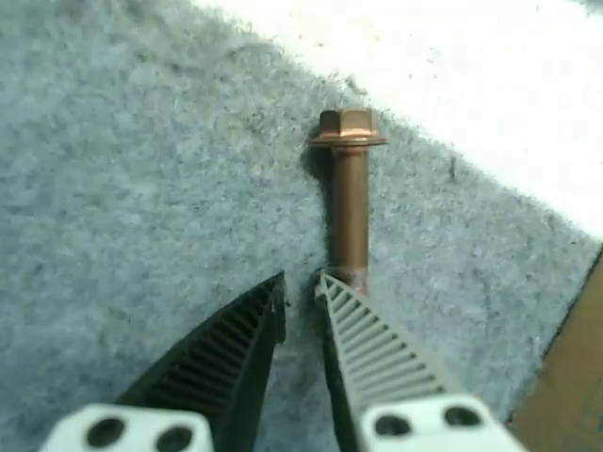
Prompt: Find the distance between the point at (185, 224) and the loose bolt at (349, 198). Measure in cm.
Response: 4.3

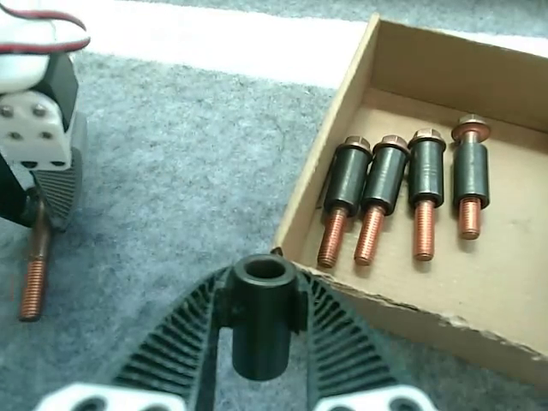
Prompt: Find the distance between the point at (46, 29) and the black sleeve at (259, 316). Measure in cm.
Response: 12.8

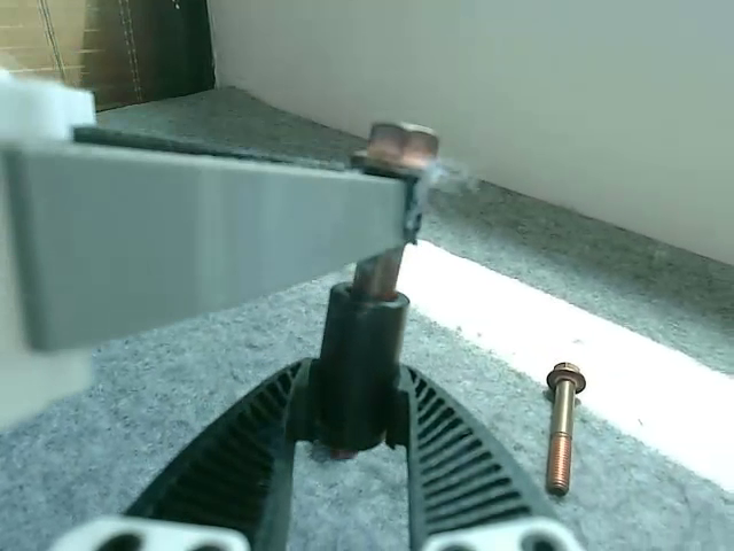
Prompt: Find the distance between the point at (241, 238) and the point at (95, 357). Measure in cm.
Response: 26.6

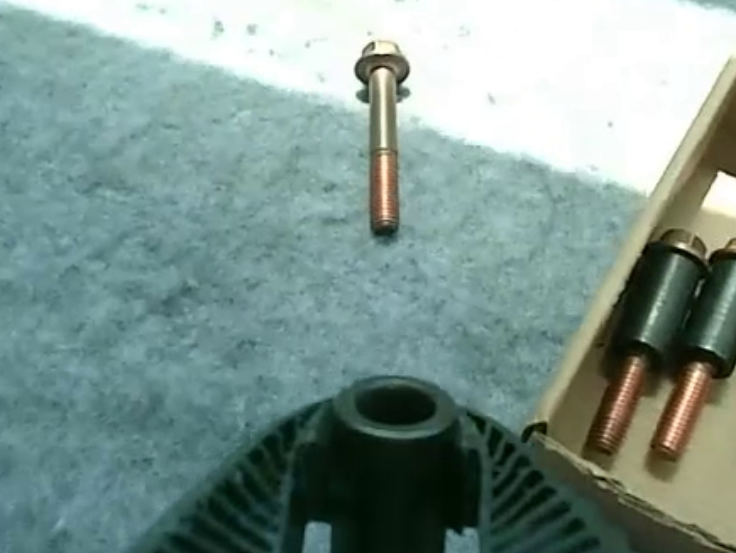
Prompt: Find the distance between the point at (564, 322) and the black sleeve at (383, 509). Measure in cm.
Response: 14.3

